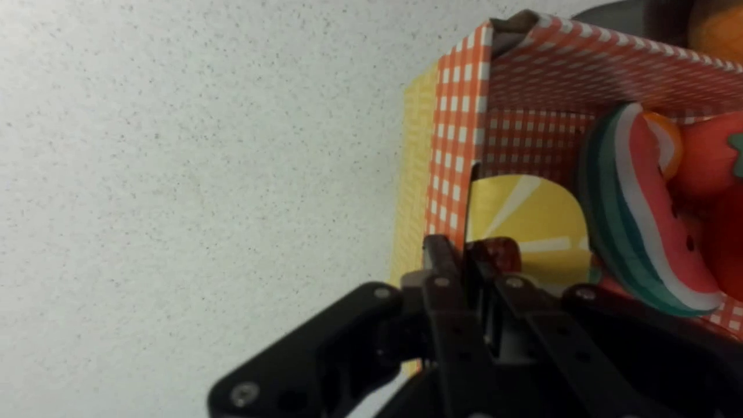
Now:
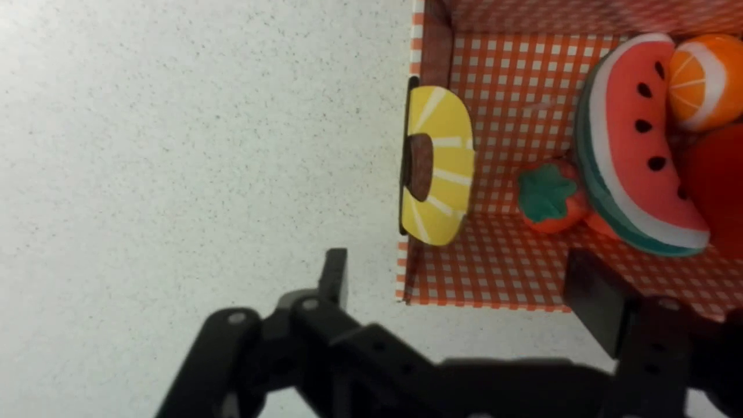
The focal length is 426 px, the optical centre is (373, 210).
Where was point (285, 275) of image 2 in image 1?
[94, 292]
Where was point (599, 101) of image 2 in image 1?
moved
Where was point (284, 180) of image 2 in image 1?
[85, 197]
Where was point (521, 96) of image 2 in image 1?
moved
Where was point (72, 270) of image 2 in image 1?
out of view
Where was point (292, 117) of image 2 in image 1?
[89, 135]
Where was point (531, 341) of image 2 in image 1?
hidden
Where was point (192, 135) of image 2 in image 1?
out of view
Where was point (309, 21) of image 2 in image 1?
[99, 40]
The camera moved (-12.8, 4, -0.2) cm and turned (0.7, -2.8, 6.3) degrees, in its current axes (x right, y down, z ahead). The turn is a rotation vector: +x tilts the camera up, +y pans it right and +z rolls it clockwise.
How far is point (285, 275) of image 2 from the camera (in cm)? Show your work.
In image 1: (94, 292)
Lens distortion: small
Without the rotation = (94, 292) rotated by (-0.7, 2.8, -6.3) degrees = (133, 323)
Parallax in x = 133 - 285 = -152 px
Pixels from centre = 133 - 373 = -240 px
Depth = (focal length × move right - pixels from centre × move ahead) / parallax = (426 × (-12.8) - (-240) × (-0.2)) / (-152) = (-5452.8 - 48) / (-152) = -5500.8 / (-152) = 36.2 cm
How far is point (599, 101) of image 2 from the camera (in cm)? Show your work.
In image 1: it moved, so can't triangulate
Estimated depth ≈ 23.9 cm
